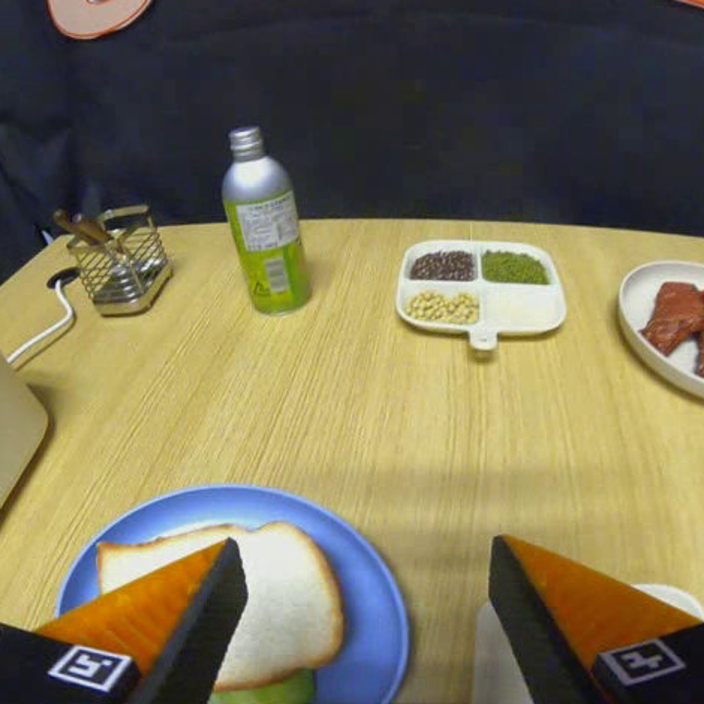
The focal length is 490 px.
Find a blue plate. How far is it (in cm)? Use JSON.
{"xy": [358, 685], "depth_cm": 19.4}
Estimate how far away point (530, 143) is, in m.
0.58
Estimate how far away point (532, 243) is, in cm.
56.9
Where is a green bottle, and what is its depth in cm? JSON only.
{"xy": [258, 193], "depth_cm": 39.7}
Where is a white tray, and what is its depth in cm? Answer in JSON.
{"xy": [525, 310], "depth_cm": 43.6}
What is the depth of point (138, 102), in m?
0.67
